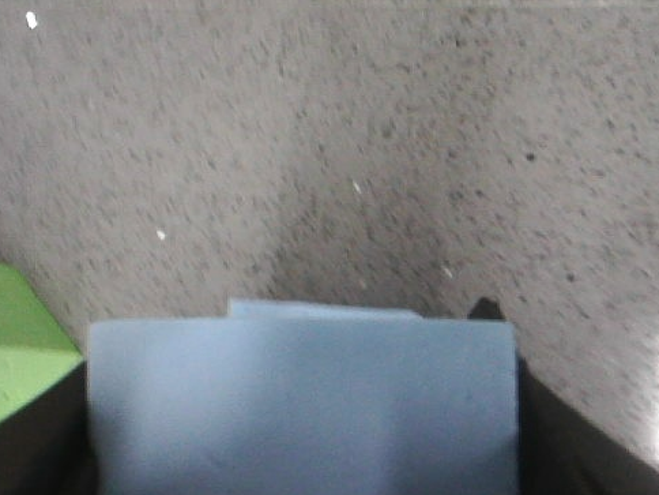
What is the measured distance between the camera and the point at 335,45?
0.954 feet

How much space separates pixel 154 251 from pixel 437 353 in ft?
0.747

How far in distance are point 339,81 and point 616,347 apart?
0.152 m

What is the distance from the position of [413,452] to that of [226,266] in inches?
8.09

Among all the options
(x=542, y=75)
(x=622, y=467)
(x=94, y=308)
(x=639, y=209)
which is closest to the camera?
(x=622, y=467)

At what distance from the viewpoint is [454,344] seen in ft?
0.298

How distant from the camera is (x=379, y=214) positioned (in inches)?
10.59

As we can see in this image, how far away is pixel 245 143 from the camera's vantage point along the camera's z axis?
29.5 centimetres

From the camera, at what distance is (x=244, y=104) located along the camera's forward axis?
299 millimetres

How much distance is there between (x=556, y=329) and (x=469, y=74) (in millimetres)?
106

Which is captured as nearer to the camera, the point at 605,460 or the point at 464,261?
the point at 605,460

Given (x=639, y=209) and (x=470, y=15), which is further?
(x=470, y=15)

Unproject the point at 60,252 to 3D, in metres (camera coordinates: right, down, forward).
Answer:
(-0.126, 0.003, 0.314)

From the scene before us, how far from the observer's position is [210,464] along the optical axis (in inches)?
3.48

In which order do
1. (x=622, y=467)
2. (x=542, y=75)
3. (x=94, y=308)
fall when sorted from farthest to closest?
(x=94, y=308)
(x=542, y=75)
(x=622, y=467)

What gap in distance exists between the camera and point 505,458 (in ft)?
0.288

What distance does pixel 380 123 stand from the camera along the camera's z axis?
277mm

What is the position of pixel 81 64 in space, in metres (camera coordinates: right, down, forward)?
(-0.124, -0.091, 0.333)

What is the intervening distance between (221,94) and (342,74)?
0.190 ft

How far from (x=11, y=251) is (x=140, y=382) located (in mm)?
266

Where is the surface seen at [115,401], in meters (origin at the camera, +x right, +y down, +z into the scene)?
(-0.029, 0.021, 0.090)

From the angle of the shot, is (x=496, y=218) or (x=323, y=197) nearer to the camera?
(x=496, y=218)

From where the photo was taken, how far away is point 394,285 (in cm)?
26.1
